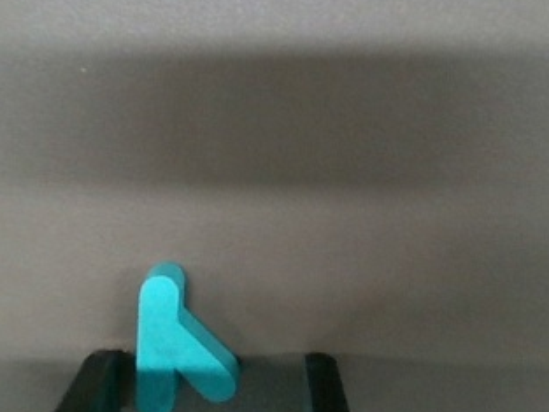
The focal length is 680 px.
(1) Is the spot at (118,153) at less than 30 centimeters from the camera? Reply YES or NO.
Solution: YES.
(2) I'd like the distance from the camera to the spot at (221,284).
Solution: 15.3 centimeters or so.
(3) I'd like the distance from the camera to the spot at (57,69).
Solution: Depth: 13.7 centimeters.
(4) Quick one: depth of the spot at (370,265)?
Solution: Roughly 15.2 centimeters from the viewpoint.
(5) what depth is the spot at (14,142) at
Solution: It's 14.2 centimeters away.
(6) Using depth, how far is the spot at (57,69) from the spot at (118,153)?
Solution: Straight line: 2.2 centimeters.
